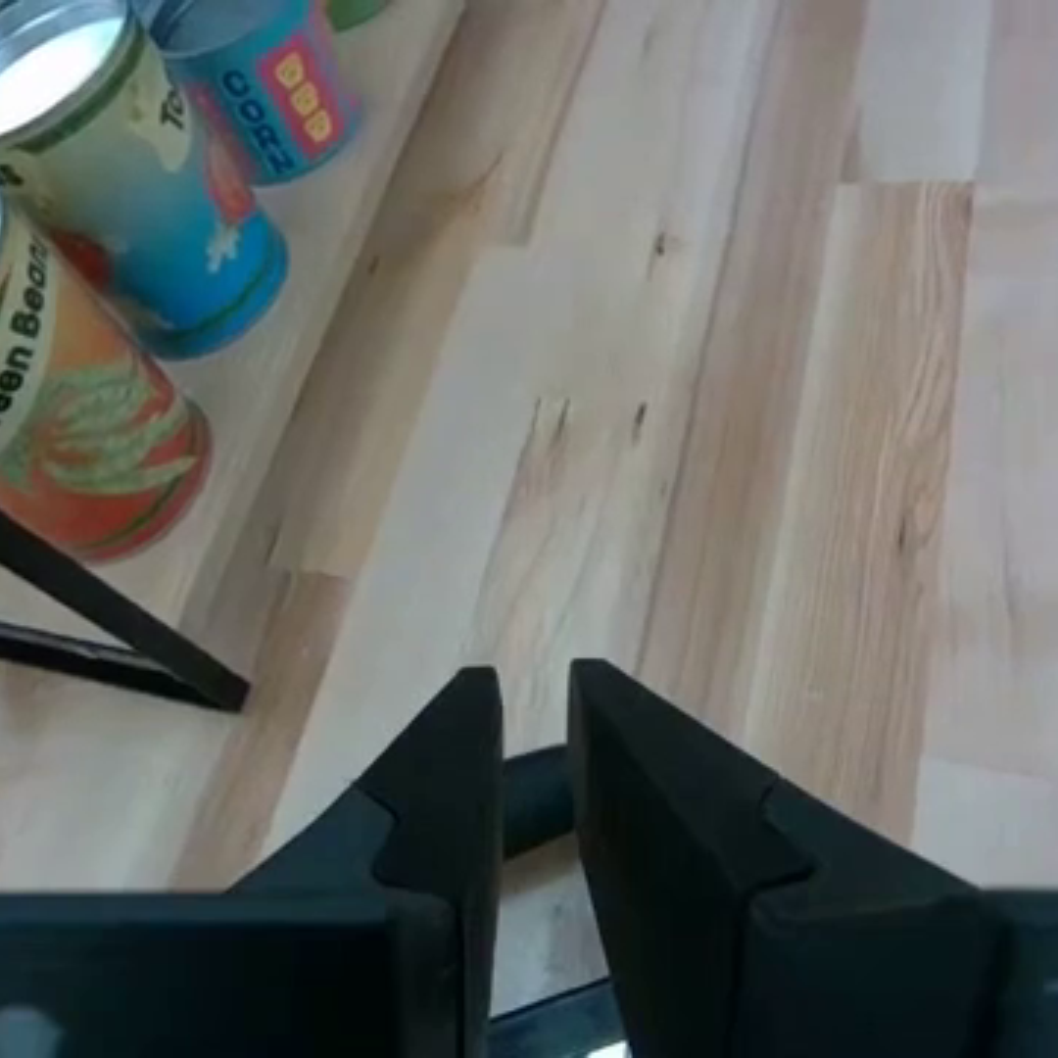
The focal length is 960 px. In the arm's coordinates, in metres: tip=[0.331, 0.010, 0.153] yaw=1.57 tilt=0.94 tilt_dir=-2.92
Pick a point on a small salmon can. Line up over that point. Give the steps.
Small salmon can: pixel (251, 107)
Going straight down, the gripper lands at: (670, 941)
Error right in the image ≈ -0.106 m
Error up in the image ≈ 0.270 m
Image right, in the arm's axes = (cos(yaw), sin(yaw)) = (cos(1.57), sin(1.57)) = (0.001, 1.000)
Image up, in the arm's axes = (-sin(yaw), cos(yaw)) = (-1.000, 0.001)
Move = error right * image right + error up * image up = -0.106 * (0.001, 1.000) + 0.270 * (-1.000, 0.001) = (-0.270, -0.106) m
New position = tip + move = (0.331, 0.010) + (-0.270, -0.106) = (0.061, -0.096) m
Distance to move = sqrt((-0.270)^2 + (-0.106)^2) = 0.290 m
Already lined up (within 0.02 m)? 0.290 >= 0.02, so no
